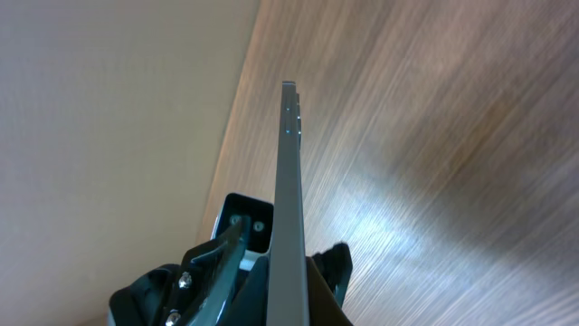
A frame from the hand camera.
**Question:** I want to know how far the spot at (388, 225) is from the camera. (Unit: inches) Round it.
**Answer:** About 14 in.

**Question:** closer to camera: the spot at (394, 181) or the spot at (154, 177)?
**Answer:** The spot at (394, 181).

**Question:** camera to the spot at (516, 33) distance pls
(Unit: inches) Round it.
**Answer:** About 10 in.

**Question:** Ranking the spot at (479, 241) and the spot at (133, 210) by distance from the camera, which comes out farther?
**Answer:** The spot at (133, 210).

